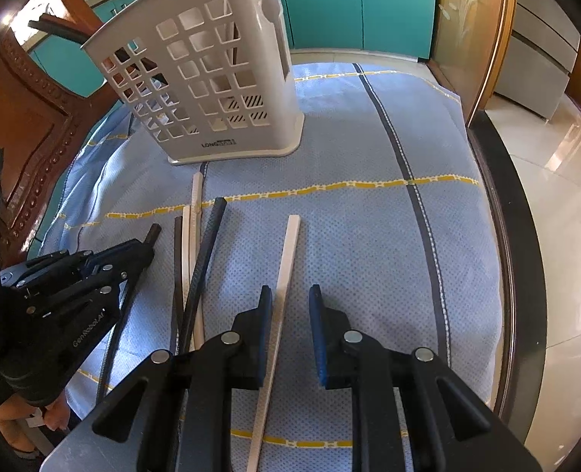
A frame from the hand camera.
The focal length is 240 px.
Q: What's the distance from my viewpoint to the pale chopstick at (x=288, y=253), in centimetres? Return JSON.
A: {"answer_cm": 14.1}
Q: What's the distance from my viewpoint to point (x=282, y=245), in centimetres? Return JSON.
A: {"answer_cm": 14.9}
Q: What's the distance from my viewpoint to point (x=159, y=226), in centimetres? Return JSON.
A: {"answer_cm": 17.3}
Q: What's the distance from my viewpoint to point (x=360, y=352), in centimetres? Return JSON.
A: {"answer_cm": 6.9}
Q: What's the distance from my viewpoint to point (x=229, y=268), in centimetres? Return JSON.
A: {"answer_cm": 14.7}
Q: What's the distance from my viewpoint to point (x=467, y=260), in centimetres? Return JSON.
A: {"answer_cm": 11.7}
